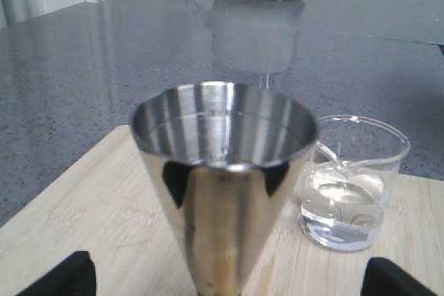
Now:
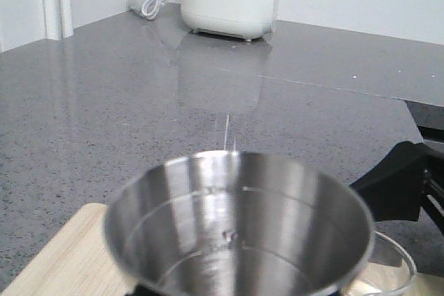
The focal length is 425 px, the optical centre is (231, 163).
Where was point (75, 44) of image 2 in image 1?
[112, 5]
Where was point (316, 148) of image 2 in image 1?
[341, 86]
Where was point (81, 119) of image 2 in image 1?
[116, 66]
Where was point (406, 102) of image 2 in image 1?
[440, 46]
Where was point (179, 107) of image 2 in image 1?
[208, 55]
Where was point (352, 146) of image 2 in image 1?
[379, 84]
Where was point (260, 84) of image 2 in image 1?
[289, 34]
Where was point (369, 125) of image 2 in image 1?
[398, 67]
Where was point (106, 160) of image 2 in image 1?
[139, 97]
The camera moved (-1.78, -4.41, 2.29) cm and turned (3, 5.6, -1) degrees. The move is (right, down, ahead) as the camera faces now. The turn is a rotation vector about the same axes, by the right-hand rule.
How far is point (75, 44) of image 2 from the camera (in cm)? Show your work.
In image 1: (112, 5)
Lens distortion: small
Without the rotation = (112, 5) rotated by (-3, -5.6, 1) degrees = (71, 23)
Disparity in y = 23 - 44 = -21 px
Pixels from centre = 23 - 163 = -140 px
Depth = (focal length * move down - pixels from centre * move ahead) / disparity = (425 * (-4.41) - (-140) * 2.29) / (-21) = (-1874.25 - (-320.6)) / (-21) = -1553.65 / (-21) = 74.0 cm
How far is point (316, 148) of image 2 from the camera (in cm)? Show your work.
In image 1: (341, 86)
Lens distortion: small
Without the rotation = (341, 86) rotated by (-3, -5.6, 1) degrees = (298, 112)
Disparity in y = 112 - 148 = -36 px
Pixels from centre = 112 - 163 = -51 px
Depth = (focal length * move down - pixels from centre * move ahead) / disparity = (425 * (-4.41) - (-51) * 2.29) / (-36) = (-1874.25 - (-116.79)) / (-36) = -1757.46 / (-36) = 48.8 cm
